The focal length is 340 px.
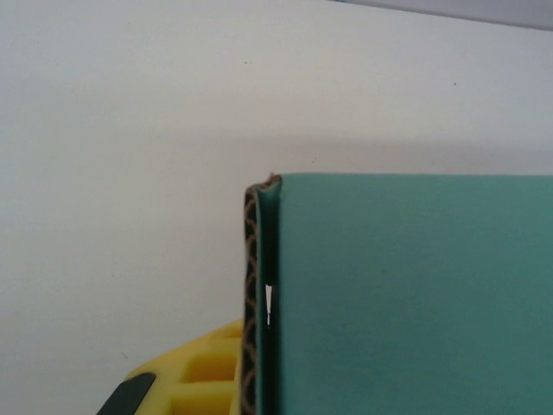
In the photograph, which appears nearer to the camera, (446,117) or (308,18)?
(446,117)

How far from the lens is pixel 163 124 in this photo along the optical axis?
245mm

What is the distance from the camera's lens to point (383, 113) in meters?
0.29

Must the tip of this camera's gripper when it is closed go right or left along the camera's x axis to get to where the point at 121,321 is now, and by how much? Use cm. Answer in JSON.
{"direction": "left", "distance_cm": 8.3}

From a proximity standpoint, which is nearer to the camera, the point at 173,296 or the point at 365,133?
the point at 173,296

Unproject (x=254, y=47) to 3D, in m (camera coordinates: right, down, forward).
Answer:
(-0.017, -0.143, 0.303)

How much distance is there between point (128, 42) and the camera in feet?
0.92

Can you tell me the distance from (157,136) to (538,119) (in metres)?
0.35

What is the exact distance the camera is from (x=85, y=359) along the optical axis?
0.550ft

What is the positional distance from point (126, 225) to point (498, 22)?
480 millimetres

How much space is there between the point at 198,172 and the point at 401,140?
0.17 m

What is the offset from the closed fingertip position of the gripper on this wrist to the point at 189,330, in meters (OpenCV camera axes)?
(-0.047, 0.032, 0.089)

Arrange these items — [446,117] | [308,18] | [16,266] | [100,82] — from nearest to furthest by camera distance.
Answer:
[16,266] → [100,82] → [446,117] → [308,18]

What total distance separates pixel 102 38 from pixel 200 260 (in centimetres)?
21.1

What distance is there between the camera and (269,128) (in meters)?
0.26

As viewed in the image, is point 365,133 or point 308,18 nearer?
point 365,133

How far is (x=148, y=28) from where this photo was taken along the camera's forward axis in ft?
0.96

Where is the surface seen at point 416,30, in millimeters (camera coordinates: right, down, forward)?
(154, -190, 361)

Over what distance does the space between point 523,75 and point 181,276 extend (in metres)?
0.40

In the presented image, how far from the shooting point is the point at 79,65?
26.0 cm

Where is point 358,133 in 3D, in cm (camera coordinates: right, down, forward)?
(6.8, -6.0, 27.3)

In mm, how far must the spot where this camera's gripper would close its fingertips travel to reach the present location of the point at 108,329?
124

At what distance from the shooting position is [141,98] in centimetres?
25.4

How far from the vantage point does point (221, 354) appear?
7.1cm

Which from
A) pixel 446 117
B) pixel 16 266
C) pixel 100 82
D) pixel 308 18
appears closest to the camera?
pixel 16 266

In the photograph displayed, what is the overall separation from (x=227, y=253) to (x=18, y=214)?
124mm

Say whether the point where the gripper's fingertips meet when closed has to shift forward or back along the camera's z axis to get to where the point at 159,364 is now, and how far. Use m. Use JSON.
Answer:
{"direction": "back", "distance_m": 0.026}
